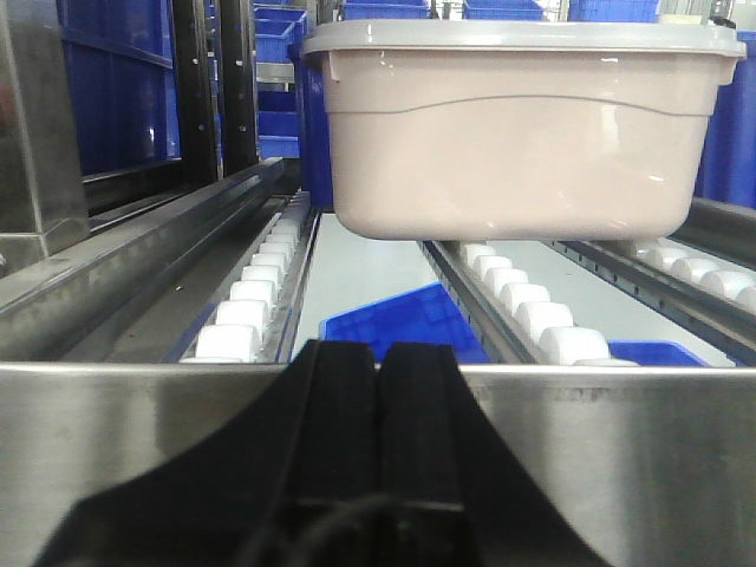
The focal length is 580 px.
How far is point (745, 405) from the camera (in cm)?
16.1
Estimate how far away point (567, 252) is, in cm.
57.7
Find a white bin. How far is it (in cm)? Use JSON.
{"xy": [509, 129], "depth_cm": 43.3}
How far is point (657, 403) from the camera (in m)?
0.158
